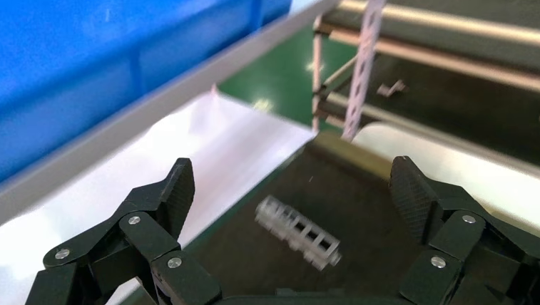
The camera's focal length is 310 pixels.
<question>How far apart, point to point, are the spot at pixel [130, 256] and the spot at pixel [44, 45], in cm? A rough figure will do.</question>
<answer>Close to 26 cm.</answer>
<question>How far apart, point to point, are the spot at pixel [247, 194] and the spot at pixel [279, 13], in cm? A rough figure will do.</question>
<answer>Close to 29 cm.</answer>
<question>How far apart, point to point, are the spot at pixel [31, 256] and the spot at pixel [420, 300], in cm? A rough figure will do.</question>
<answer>Close to 66 cm.</answer>
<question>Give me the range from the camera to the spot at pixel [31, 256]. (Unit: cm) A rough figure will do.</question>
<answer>The depth is 53 cm.</answer>
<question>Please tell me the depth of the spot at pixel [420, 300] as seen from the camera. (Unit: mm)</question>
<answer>Looks like 73 mm.</answer>
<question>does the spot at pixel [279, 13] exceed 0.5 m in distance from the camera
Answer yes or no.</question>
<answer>No.</answer>
